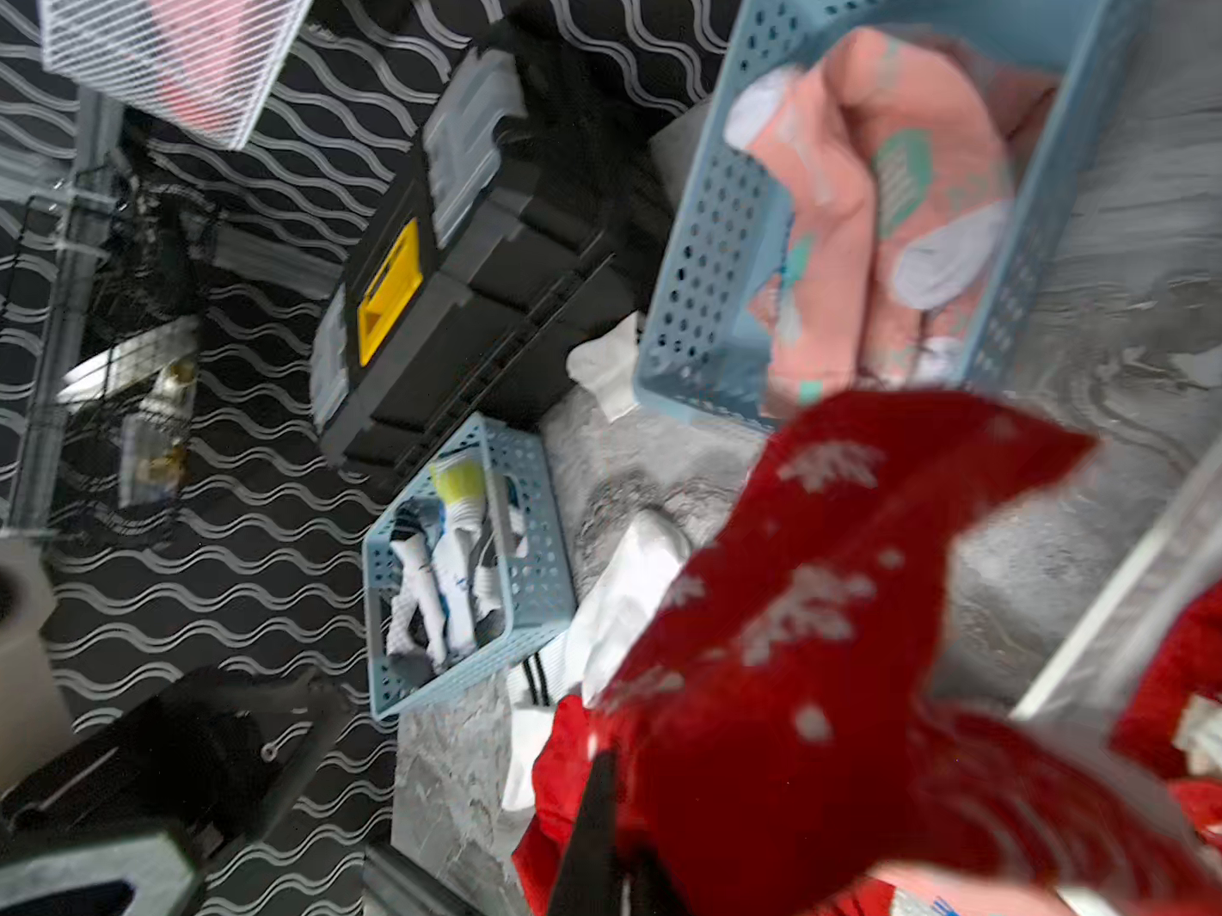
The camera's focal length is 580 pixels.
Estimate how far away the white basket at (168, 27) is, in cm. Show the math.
Actual span ≈ 14.8 cm
Edges: (42, 49), (288, 49)
Apparent span = 288 - 42 = 246 px
Distance from the camera = focal length × actual span / apparent span = 580 × 14.8 / 246 = 34.9 cm
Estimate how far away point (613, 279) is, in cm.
45.7
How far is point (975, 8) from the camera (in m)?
0.34
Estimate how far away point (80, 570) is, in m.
0.63
